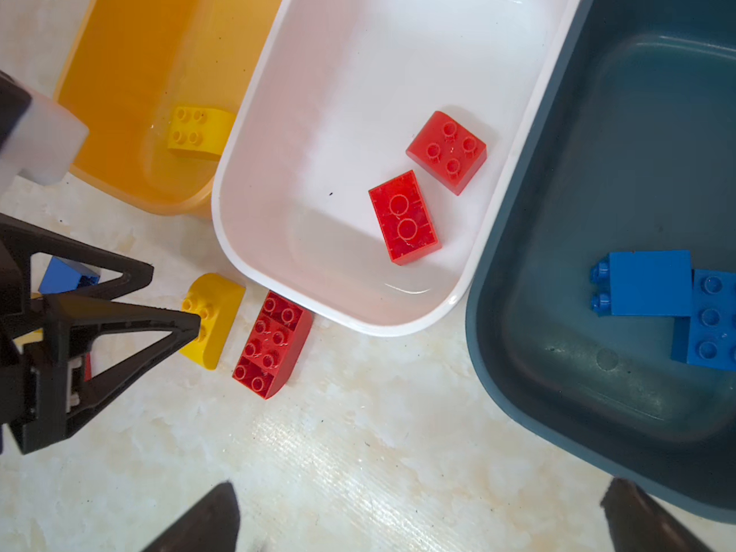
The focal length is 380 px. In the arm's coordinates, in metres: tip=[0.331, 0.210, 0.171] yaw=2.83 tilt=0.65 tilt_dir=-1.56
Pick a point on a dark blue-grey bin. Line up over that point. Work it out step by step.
Dark blue-grey bin: at (639, 106)
Spot straight below the gripper: (475, 404)
Offset right in the picture ≈ 0.105 m
Offset up in the picture ≈ 0.173 m
Picture right, in the arm's axes = (cos(yaw), sin(yaw)) = (cos(2.83), sin(2.83)) = (-0.952, 0.307)
Picture up, in the arm's axes = (-sin(yaw), cos(yaw)) = (-0.307, -0.952)
Move = offset right × picture right + offset up × picture up = 0.105 × (-0.952, 0.307) + 0.173 × (-0.307, -0.952) = (-0.153, -0.132) m
Goal = tip + move = (0.331, 0.210) + (-0.153, -0.132) = (0.178, 0.078) m
Length of the move = √((-0.153)² + (-0.132)²) = 0.202 m
Lined up before the move (within 0.02 m)? 0.202 ≥ 0.02, so no
